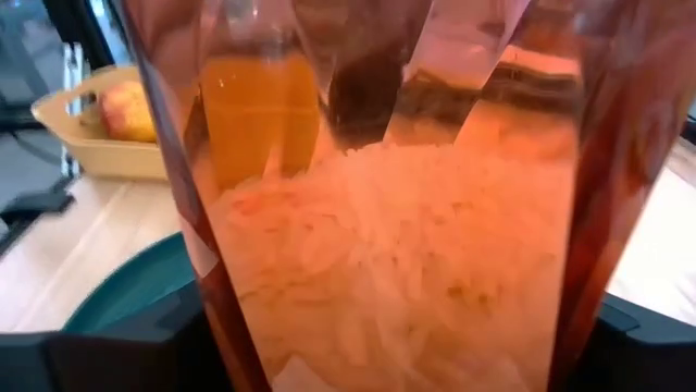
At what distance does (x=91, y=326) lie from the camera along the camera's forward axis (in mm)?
205

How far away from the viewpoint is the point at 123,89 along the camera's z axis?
15.17 inches

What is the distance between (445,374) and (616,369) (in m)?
0.029

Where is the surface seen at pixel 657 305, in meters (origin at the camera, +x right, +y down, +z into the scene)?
(0.226, 0.077, 0.253)

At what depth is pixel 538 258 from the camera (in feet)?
0.198

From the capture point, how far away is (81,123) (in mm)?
374

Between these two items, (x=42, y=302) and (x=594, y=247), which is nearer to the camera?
(x=594, y=247)

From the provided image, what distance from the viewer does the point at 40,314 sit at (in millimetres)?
251

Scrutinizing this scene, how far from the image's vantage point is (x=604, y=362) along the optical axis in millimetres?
63

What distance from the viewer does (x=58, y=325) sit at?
244 millimetres

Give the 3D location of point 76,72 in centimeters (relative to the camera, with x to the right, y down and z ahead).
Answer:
(-31.2, -14.7, 40.4)

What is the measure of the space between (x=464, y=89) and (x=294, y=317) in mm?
50

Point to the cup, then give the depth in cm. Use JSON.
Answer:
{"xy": [392, 219], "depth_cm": 6.1}

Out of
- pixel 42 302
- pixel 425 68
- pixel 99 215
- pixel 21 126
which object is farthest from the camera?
pixel 21 126

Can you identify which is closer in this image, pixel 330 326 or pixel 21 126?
pixel 330 326

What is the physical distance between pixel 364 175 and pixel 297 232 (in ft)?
0.051

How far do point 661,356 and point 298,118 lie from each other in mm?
68

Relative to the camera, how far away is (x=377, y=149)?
0.059m
